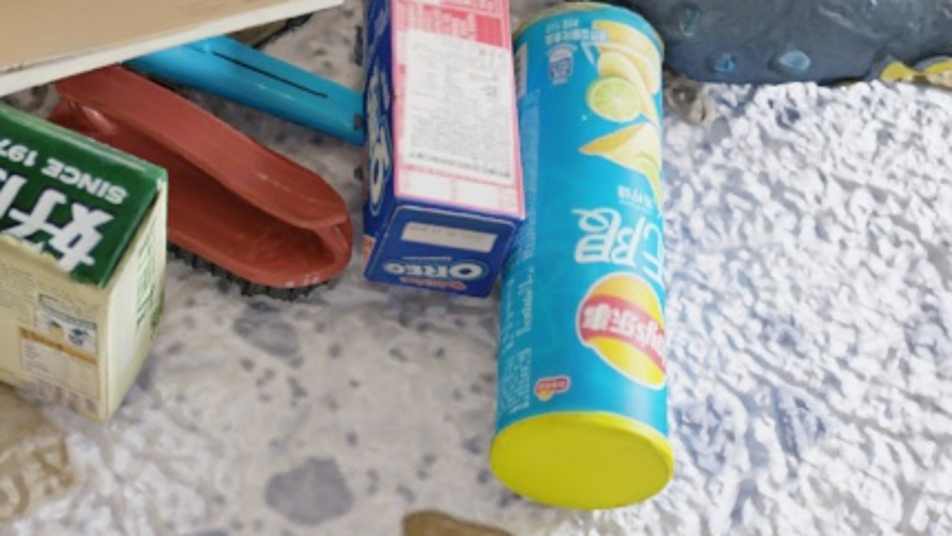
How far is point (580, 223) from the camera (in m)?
0.82
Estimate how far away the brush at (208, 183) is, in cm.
86.5
